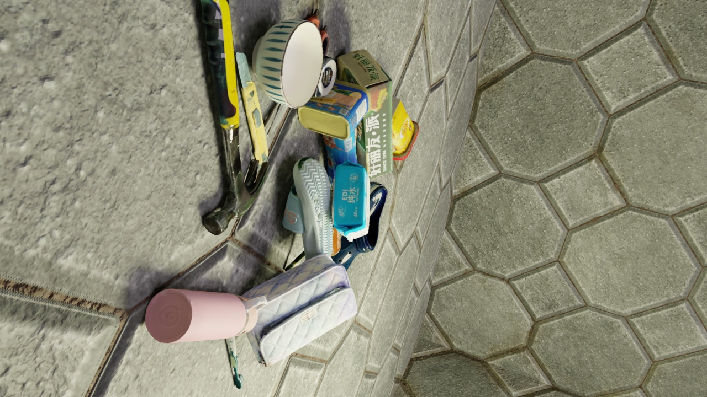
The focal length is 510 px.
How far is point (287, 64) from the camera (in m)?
0.659
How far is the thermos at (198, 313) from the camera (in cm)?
69.8
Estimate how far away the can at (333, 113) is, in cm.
85.8
